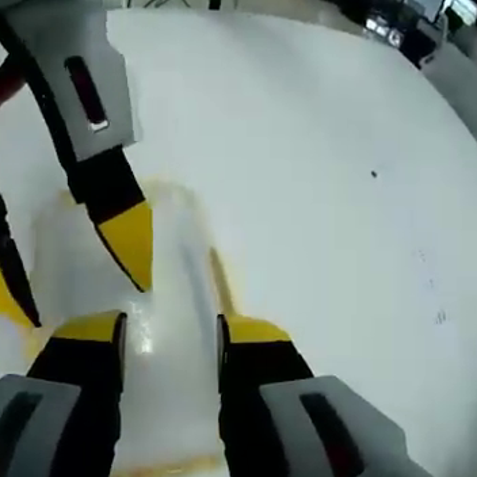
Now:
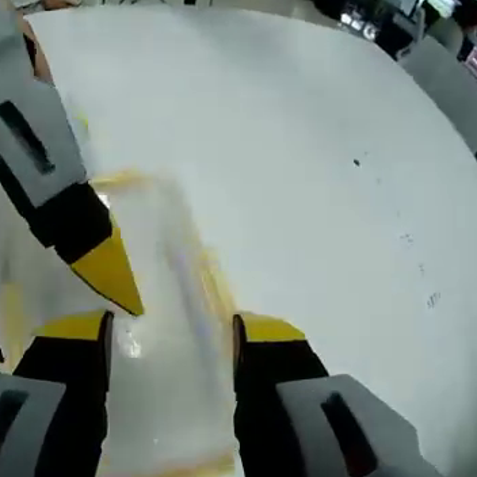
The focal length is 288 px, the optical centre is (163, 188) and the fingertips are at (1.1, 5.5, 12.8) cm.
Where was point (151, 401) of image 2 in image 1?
[157, 394]
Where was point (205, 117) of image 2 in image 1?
[226, 125]
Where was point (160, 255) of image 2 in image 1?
[175, 257]
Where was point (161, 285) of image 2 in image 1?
[175, 286]
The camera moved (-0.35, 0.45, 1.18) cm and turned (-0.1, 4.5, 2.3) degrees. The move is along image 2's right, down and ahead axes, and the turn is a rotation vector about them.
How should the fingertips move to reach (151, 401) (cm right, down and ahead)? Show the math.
In image 1: (157, 394)
Lens distortion: too large to triangulate
Depth: about 15.8 cm
Right of the camera: about -0.8 cm
Down from the camera: about 14.6 cm
Offset = (right, down, depth) - fingertips = (-0.8, 14.6, 15.8) - (1.1, 5.5, 12.8) = (-1.9, 9.1, 3.0) cm
Between the fingers? no
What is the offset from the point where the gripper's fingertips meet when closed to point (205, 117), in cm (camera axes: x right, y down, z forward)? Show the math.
In image 1: (226, 125)
Lens distortion: small
Corrected for the turn = (226, 125) rotated by (0.1, -4.5, -2.3) degrees = (200, 123)
Parallax in y = 123 - 117 = 6 px, too small to triangulate
Depth: about 32.5 cm
Right of the camera: about 4.9 cm
Down from the camera: about -8.3 cm
Offset = (right, down, depth) - fingertips = (4.9, -8.3, 32.5) - (1.1, 5.5, 12.8) = (3.8, -13.8, 19.7) cm
Between the fingers? no
